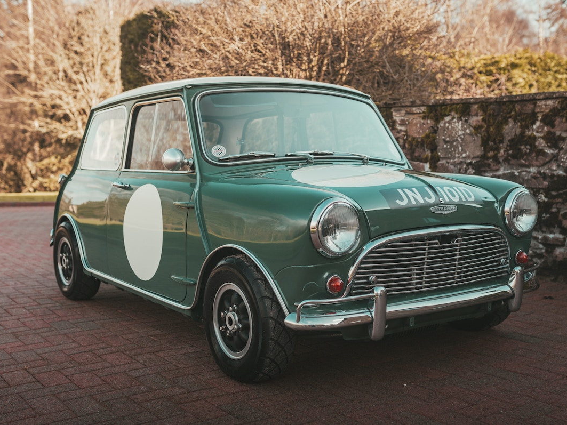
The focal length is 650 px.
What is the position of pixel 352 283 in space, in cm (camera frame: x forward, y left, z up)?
(319, -34, -35)

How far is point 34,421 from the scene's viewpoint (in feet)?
10.2

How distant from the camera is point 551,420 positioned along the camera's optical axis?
299 cm

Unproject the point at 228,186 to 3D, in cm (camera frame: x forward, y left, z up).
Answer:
(374, 31, 15)

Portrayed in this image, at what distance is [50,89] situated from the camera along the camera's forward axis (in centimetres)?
2529

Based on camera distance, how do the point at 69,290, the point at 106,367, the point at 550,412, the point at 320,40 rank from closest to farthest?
the point at 550,412 < the point at 106,367 < the point at 69,290 < the point at 320,40

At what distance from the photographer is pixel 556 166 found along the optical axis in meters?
6.06

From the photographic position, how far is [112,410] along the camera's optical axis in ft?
10.6

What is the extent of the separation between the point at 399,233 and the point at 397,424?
0.92m

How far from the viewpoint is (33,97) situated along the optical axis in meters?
27.6

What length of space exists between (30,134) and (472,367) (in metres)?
27.9

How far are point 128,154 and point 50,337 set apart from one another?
1432 mm

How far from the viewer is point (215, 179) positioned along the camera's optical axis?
3907 millimetres

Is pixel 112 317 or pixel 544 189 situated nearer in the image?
pixel 112 317

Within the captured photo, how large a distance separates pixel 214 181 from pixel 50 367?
148 cm

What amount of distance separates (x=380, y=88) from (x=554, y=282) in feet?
19.0

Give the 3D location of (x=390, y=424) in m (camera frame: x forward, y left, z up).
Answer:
(2.98, -0.49, -0.97)

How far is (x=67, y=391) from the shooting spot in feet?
11.5

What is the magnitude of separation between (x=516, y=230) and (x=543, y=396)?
97 centimetres

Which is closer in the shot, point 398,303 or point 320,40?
point 398,303

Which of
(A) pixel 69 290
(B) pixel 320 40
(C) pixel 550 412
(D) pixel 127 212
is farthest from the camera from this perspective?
(B) pixel 320 40

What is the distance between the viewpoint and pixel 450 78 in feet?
38.3

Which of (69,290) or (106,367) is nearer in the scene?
(106,367)
